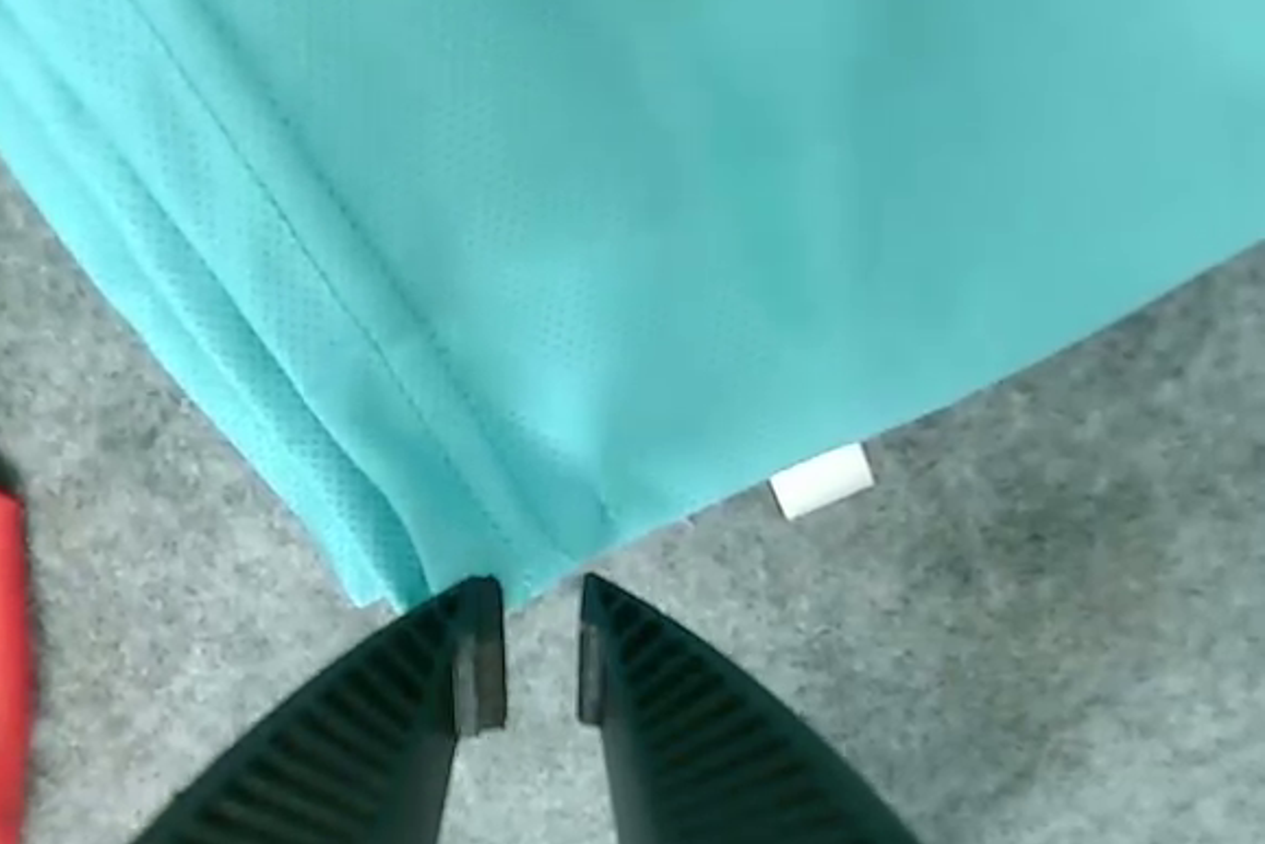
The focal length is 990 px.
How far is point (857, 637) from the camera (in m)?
0.164
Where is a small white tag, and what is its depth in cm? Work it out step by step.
Location: (822, 482)
Opposite edges: (777, 500), (867, 461)
Size in pixels = √((867 − 777)² + (500 − 461)²) = 98 px
Actual size ≈ 1.4 cm
Depth = focal length × actual size / size in pixels = 990 × 1.4 / 98 = 14.1 cm
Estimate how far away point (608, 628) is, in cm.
12.0
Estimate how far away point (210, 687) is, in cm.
15.5
